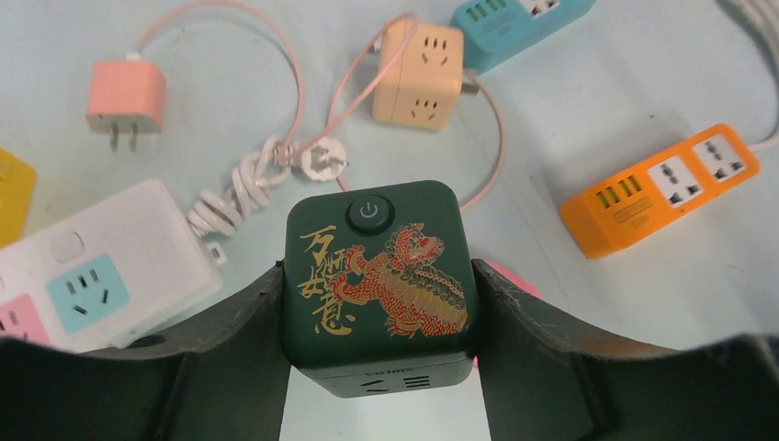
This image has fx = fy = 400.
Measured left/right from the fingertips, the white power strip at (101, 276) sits 6.4 inches to the left.
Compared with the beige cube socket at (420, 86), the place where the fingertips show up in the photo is lower.
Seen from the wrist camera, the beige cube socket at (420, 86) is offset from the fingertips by 0.8 inches to the right.
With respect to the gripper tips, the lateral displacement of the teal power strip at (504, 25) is 3.7 inches to the right.
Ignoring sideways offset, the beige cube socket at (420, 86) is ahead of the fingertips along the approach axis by 6.1 inches.
